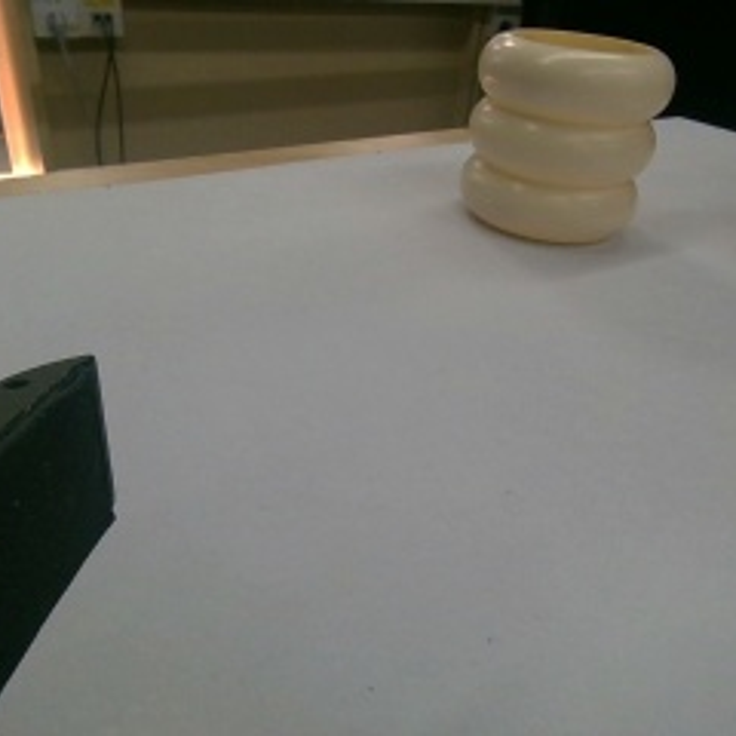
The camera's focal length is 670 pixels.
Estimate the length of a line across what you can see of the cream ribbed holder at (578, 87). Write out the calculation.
True span: about 9.9 cm
Edge pixels: (469, 122), (651, 150)
Span in pixels = sqrt((651 - 469)^2 + (150 - 122)^2) = 184 px
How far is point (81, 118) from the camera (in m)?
1.435
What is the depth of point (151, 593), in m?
0.165
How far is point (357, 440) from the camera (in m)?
0.222
